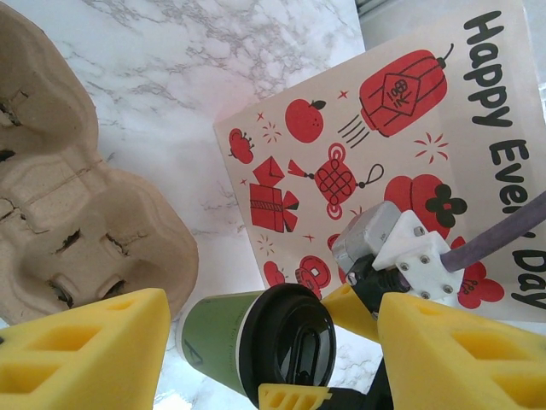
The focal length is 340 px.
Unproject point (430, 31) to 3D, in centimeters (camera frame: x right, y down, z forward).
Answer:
(10.1, -11.0, 21.1)

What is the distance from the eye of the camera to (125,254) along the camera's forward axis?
0.791 feet

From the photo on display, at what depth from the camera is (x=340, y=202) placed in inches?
11.16

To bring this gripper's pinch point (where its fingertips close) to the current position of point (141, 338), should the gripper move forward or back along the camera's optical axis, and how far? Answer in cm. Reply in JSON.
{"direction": "back", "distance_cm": 1.9}

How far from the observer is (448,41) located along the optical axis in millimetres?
206

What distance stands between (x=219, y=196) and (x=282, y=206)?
0.070m

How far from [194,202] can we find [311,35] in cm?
36.2

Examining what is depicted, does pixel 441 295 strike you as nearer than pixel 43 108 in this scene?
Yes

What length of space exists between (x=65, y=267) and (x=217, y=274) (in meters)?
0.146

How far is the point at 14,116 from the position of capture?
202 mm

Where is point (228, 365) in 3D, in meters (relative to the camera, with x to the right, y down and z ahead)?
(-0.030, 0.109, 0.225)

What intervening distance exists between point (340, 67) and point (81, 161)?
0.628 ft

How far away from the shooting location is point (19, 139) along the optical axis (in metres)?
0.202

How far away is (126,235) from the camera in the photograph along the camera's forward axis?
23.3 cm

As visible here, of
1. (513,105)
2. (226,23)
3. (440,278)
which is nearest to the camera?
(440,278)

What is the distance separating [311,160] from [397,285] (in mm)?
163

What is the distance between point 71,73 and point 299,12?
1.366 feet

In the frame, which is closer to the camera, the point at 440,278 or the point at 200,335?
the point at 440,278

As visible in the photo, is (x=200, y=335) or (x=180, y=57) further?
(x=180, y=57)

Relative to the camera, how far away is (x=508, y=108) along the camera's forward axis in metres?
0.194

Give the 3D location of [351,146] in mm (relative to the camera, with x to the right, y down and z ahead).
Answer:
(62, -45, 264)

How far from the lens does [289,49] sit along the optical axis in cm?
48.0

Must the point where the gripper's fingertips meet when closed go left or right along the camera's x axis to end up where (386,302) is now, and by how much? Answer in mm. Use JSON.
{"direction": "right", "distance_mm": 30}

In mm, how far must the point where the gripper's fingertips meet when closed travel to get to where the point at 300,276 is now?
247

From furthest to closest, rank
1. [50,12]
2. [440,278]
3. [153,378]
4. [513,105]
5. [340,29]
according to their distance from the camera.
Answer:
[340,29], [50,12], [513,105], [440,278], [153,378]

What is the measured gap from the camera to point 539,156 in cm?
19.1

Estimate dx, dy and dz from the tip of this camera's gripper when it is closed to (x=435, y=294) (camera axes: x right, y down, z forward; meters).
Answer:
(0.075, 0.012, 0.059)
